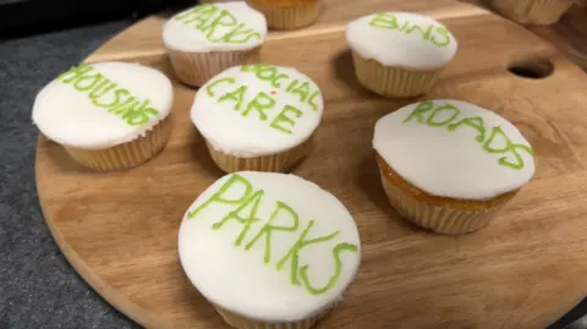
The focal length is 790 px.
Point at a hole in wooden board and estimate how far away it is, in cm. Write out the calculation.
Pixel: (531, 67)
Opposite edges: (508, 67), (553, 67)
Size in the image = 553 - 508 = 45 px
True size ≈ 2.7 cm
Depth = focal length · true size / size in the image = 790 · 2.7 / 45 = 47.4 cm
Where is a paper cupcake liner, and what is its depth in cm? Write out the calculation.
Pixel: (438, 213)
Opposite edges: (389, 201), (487, 224)
Size in the image = √((487 - 389)² + (224 - 201)²) = 101 px
True size ≈ 4.6 cm
Depth = focal length · true size / size in the image = 790 · 4.6 / 101 = 36.0 cm
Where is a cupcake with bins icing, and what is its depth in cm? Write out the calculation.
Pixel: (399, 53)
Opposite edges: (350, 48), (454, 55)
Size in the image = √((454 - 350)² + (55 - 48)²) = 104 px
True size ≈ 5.7 cm
Depth = focal length · true size / size in the image = 790 · 5.7 / 104 = 43.3 cm
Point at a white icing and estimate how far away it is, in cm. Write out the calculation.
Pixel: (250, 268)
Opposite edges: (179, 251), (360, 247)
Size in the image = √((360 - 179)² + (251 - 247)²) = 181 px
True size ≈ 7.4 cm
Depth = focal length · true size / size in the image = 790 · 7.4 / 181 = 32.3 cm
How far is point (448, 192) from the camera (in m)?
0.351
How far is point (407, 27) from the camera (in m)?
0.442
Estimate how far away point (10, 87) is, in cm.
47.1
